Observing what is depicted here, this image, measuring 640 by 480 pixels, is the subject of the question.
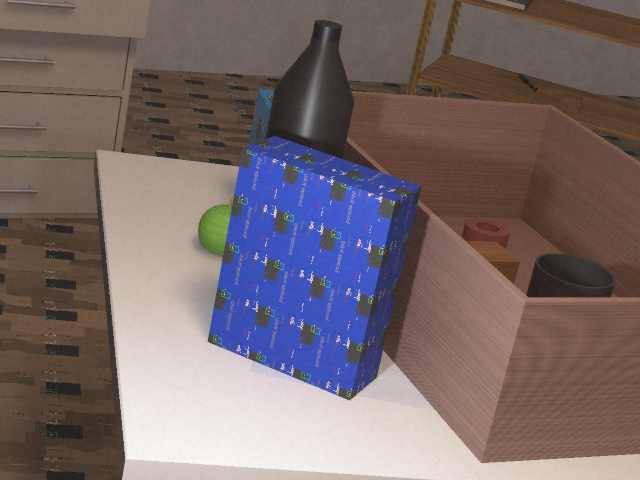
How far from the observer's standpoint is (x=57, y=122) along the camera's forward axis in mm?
3175

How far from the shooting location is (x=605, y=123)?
2.860 m

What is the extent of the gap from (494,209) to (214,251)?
1.597 ft

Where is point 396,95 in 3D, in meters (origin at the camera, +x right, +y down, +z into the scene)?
(0.099, -0.188, 1.793)

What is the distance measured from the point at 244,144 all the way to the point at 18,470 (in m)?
1.922

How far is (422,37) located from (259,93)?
4.112 ft

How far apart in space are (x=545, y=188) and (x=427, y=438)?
0.664 metres

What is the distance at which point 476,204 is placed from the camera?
1913 mm

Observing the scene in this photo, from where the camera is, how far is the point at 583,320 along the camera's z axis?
1.272 m

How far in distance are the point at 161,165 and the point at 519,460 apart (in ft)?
2.497

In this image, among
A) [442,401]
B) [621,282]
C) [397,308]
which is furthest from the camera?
[621,282]

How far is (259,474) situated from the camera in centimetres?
122.1

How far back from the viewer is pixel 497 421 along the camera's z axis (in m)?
1.283

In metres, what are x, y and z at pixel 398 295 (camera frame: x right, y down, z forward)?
(0.083, 0.058, 1.452)

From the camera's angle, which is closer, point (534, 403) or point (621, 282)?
point (534, 403)

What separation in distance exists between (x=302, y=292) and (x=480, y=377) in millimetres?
193

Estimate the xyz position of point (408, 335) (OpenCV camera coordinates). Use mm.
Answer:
(92, 99, 1431)

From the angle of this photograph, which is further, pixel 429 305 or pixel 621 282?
pixel 621 282

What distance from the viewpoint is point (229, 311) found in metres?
1.396

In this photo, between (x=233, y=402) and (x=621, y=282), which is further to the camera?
(x=621, y=282)

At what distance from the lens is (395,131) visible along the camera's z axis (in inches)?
71.35

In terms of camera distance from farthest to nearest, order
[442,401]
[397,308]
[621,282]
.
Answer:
[621,282] > [397,308] > [442,401]

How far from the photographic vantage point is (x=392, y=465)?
1263 millimetres
